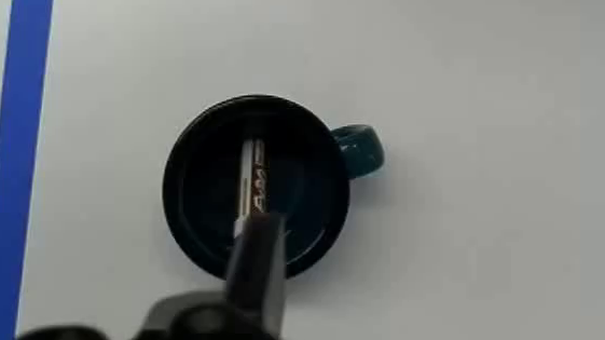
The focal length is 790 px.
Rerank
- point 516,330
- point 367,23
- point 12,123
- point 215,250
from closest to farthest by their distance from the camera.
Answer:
1. point 215,250
2. point 12,123
3. point 367,23
4. point 516,330

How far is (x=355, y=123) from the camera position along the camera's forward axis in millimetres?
536

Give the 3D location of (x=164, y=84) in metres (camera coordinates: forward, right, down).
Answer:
(0.512, -0.088, -0.055)

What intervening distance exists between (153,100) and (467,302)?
0.851 ft

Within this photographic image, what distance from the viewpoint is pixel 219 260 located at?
0.439m

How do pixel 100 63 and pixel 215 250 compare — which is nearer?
pixel 215 250

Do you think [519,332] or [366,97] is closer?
[366,97]

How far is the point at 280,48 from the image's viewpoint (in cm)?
52.2

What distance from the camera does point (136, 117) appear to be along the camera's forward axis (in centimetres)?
51.0

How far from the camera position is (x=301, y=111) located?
436 millimetres

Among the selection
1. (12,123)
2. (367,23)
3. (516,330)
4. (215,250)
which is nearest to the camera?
(215,250)

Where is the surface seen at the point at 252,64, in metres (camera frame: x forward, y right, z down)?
(0.520, -0.032, -0.069)

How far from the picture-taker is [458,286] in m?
0.560

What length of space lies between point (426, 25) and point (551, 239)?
0.181m

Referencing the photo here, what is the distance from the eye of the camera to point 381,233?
546 mm

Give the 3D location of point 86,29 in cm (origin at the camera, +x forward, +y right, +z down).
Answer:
(50.0, -13.4, -8.8)

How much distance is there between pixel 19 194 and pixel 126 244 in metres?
0.072

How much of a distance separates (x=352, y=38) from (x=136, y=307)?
0.743ft

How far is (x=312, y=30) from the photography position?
1.721ft

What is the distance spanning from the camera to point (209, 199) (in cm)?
50.9

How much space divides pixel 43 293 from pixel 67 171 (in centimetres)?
7.9

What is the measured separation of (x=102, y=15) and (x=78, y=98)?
54 millimetres

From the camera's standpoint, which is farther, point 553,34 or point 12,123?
point 553,34
